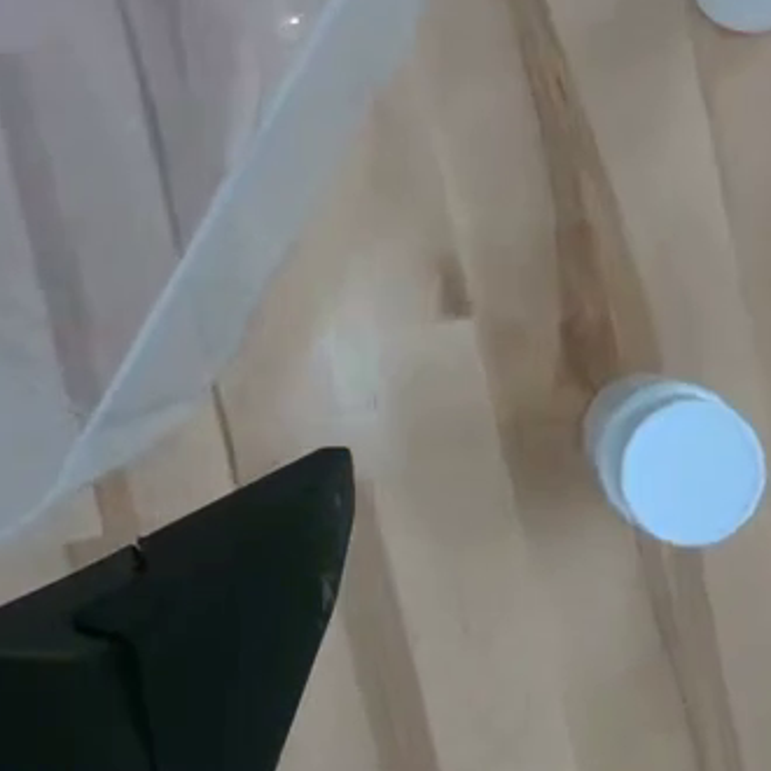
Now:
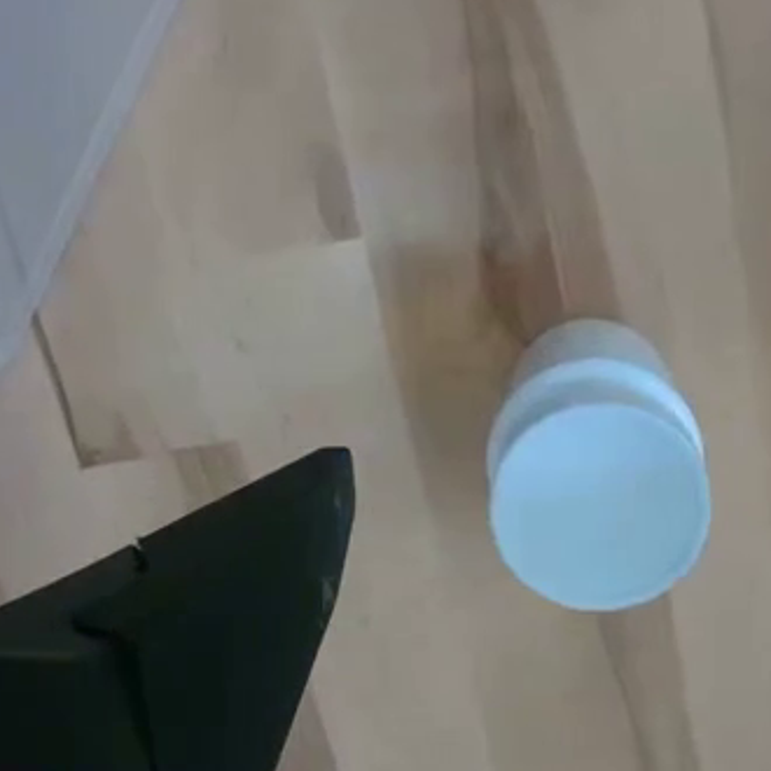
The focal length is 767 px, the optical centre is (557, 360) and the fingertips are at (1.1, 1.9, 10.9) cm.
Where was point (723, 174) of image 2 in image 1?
[733, 267]
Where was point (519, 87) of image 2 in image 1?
[588, 210]
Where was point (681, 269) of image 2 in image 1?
[706, 336]
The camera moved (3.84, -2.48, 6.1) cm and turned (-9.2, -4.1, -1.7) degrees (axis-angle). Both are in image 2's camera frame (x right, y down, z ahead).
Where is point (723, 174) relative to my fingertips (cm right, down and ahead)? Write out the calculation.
Same point in image 1: (733, 267)
Lens distortion: small
With the camera's turn undone = (733, 267) rotated by (9.2, 4.1, 1.7) degrees = (804, 142)
Shift in x = 804 - 723 = 81 px
Pixels from centre = 804 - 557 = 247 px
Depth = (focal length * move right - pixels from centre * move ahead) / shift = (767 * 3.84 - 247 * 6.1) / 81 = (2945.28 - 1506.7) / 81 = 1438.58 / 81 = 17.8 cm
Right of the camera = (x - centre x) * depth / focal length = (723 - 557) * 17.8 / 767 = 3.9 cm
Down from the camera = (y - centre y) * depth / focal length = (174 - 360) * 17.8 / 767 = -4.3 cm
From the fingertips = (right, down, depth) - fingertips = (3.9, -4.3, 17.8) - (1.1, 1.9, 10.9) = (2.8, -6.2, 6.9) cm
If I closed now, would that point be between the fingertips? no
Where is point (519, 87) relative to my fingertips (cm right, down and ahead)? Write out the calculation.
Same point in image 1: (588, 210)
Lens distortion: small
With the camera's turn undone = (588, 210) rotated by (9.2, 4.1, 1.7) degrees = (653, 77)
Shift in x = 653 - 519 = 134 px
Pixels from centre = 653 - 557 = 96 px
Depth = (focal length * move right - pixels from centre * move ahead) / shift = (767 * 3.84 - 96 * 6.1) / 134 = (2945.28 - 585.6) / 134 = 2359.68 / 134 = 17.6 cm
Right of the camera = (x - centre x) * depth / focal length = (519 - 557) * 17.6 / 767 = -0.9 cm
Down from the camera = (y - centre y) * depth / focal length = (87 - 360) * 17.6 / 767 = -6.3 cm
From the fingertips = (right, down, depth) - fingertips = (-0.9, -6.3, 17.6) - (1.1, 1.9, 10.9) = (-2.0, -8.2, 6.7) cm
If I closed now, would that point be between the fingertips? no
